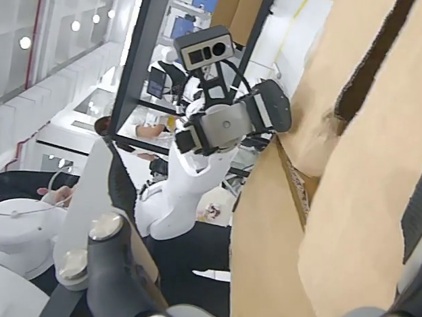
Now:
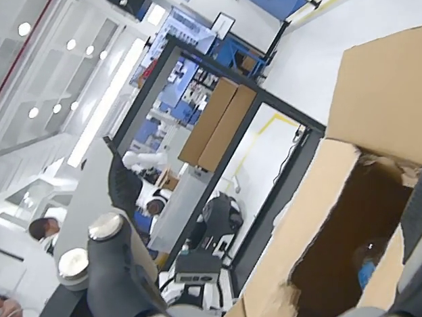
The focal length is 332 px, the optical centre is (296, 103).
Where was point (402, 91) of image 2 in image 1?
out of view
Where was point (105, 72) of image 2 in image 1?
out of view
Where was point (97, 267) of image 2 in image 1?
on the gripper
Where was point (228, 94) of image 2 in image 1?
out of view
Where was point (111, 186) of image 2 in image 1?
on the gripper
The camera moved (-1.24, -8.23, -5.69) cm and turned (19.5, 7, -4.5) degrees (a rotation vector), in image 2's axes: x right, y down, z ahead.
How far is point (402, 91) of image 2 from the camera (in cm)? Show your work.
Match in image 1: out of view, so can't triangulate
Depth ≈ 28.6 cm
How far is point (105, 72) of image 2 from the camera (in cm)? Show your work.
Match in image 1: out of view, so can't triangulate
Depth ≈ 577.6 cm
